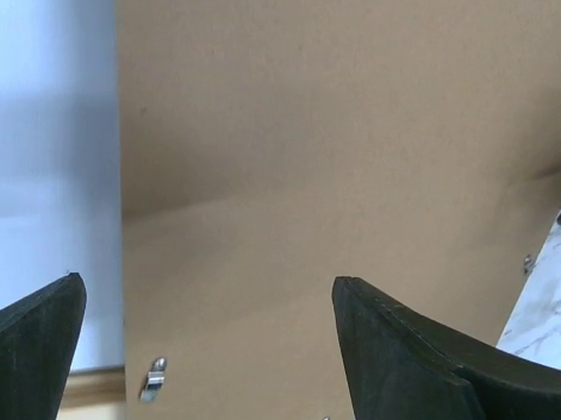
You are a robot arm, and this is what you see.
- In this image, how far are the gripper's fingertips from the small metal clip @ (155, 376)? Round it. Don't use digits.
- Nine centimetres
